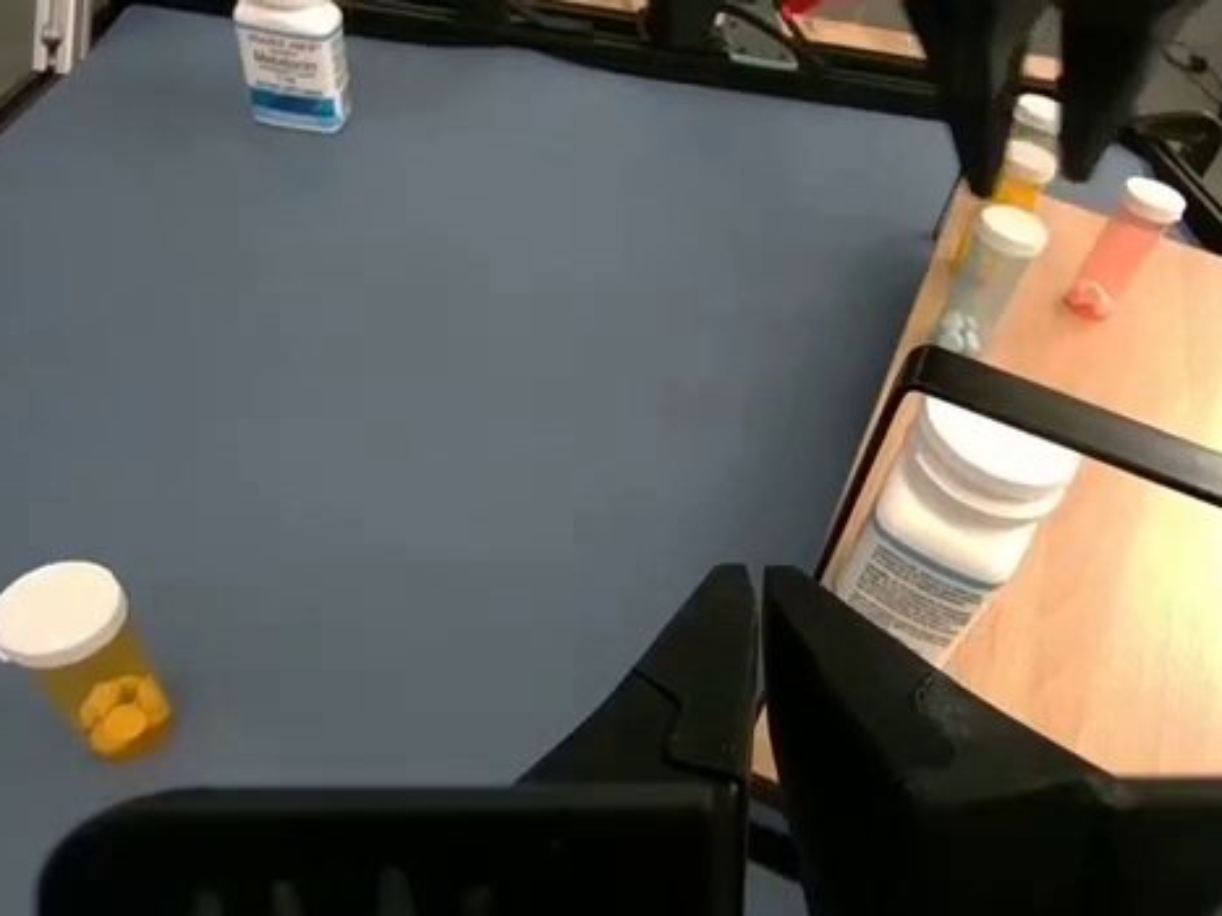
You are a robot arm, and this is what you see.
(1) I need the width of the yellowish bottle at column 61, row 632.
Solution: Something like 1in.
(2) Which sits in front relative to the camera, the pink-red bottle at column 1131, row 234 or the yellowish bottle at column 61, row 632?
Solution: Looks like the yellowish bottle.
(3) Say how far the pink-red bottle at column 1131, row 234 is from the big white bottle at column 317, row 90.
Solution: Straight line: 17in.
